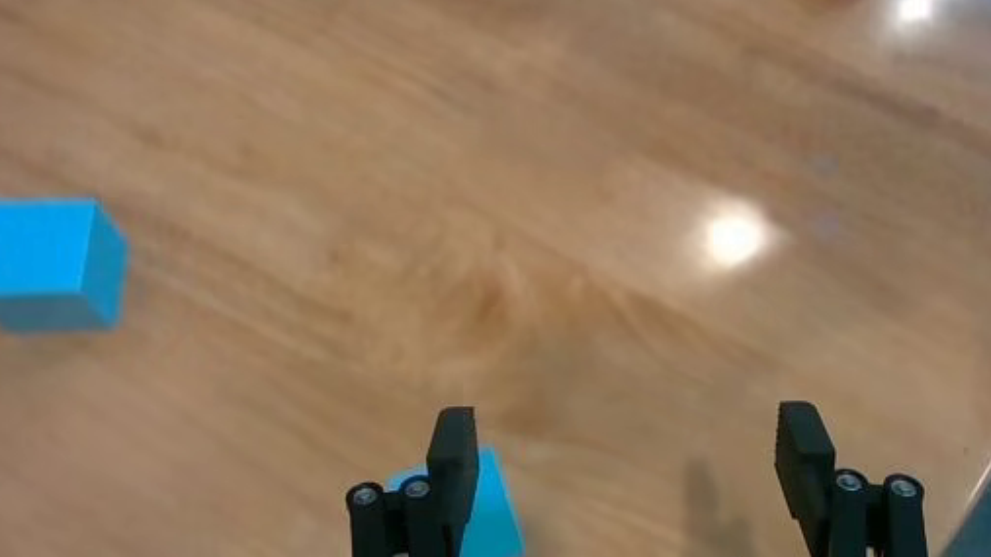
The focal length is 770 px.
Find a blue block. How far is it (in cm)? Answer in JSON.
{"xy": [47, 266], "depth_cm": 21.4}
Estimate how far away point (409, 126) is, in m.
0.292
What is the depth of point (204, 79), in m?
0.285
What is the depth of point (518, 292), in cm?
26.9
